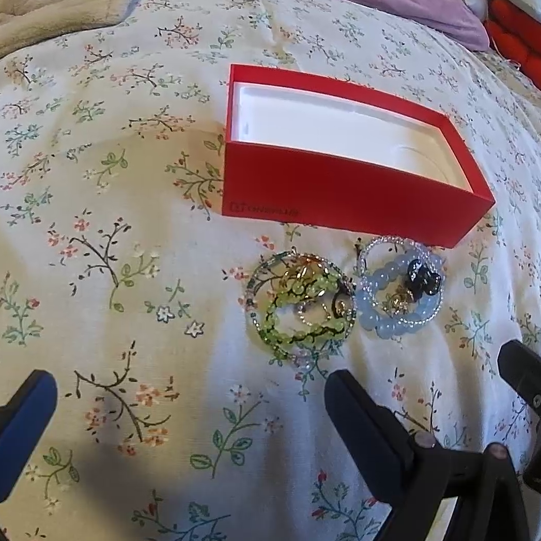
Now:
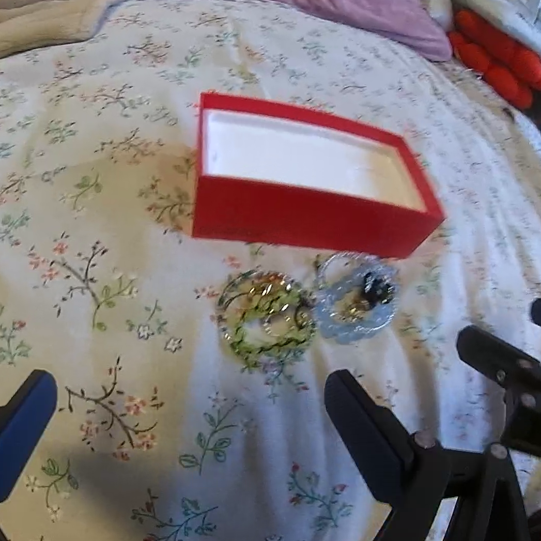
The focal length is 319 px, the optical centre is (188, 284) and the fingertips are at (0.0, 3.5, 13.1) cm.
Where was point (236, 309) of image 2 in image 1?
[268, 293]
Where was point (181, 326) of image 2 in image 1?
[204, 309]
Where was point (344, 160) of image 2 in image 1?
[385, 137]
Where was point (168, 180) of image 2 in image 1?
[198, 155]
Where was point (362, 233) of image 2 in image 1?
[406, 215]
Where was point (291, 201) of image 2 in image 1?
[328, 175]
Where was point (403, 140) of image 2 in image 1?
[447, 121]
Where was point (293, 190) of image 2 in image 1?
[330, 161]
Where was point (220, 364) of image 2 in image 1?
[245, 353]
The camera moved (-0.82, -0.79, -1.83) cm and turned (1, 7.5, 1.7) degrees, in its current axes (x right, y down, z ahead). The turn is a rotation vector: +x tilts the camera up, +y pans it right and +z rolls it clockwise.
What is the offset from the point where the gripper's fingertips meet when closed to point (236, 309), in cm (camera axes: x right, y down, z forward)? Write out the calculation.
Same point in image 1: (268, 293)
Lens distortion: small
Without the rotation = (268, 293) rotated by (-1, -7.5, -1.7) degrees = (225, 297)
Parallax in y = 297 - 309 = -12 px
Pixels from centre = 297 - 284 = 13 px
Depth = (focal length × move down - pixels from centre × move ahead) / parallax = (319 × (-0.79) - 13 × (-1.83)) / (-12) = (-252.01 - (-23.79)) / (-12) = -228.22 / (-12) = 19.0 cm
Right of the camera = (x - centre x) × depth / focal length = (236 - 188) × 19.0 / 319 = 2.9 cm
Down from the camera = (y - centre y) × depth / focal length = (309 - 284) × 19.0 / 319 = 1.5 cm
Offset = (right, down, depth) - fingertips = (2.9, 1.5, 19.0) - (0.0, 3.5, 13.1) = (2.9, -2.0, 5.9) cm
If I closed now, would that point be between the fingertips? no
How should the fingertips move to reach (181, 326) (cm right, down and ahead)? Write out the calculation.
Same point in image 1: (204, 309)
Lens distortion: small
Without the rotation = (204, 309) rotated by (-1, -7.5, -1.7) degrees = (163, 315)
Parallax in x = 163 - 181 = -18 px
Pixels from centre = 163 - 188 = -25 px
Depth = (focal length × move right - pixels from centre × move ahead) / parallax = (319 × (-0.82) - (-25) × (-1.83)) / (-18) = (-261.58 - 45.75) / (-18) = -307.33 / (-18) = 17.1 cm
Right of the camera = (x - centre x) × depth / focal length = (181 - 188) × 17.1 / 319 = -0.4 cm
Down from the camera = (y - centre y) × depth / focal length = (326 - 284) × 17.1 / 319 = 2.3 cm
Offset = (right, down, depth) - fingertips = (-0.4, 2.3, 17.1) - (0.0, 3.5, 13.1) = (-0.4, -1.2, 4.0) cm
If I closed now, would that point be between the fingertips? no
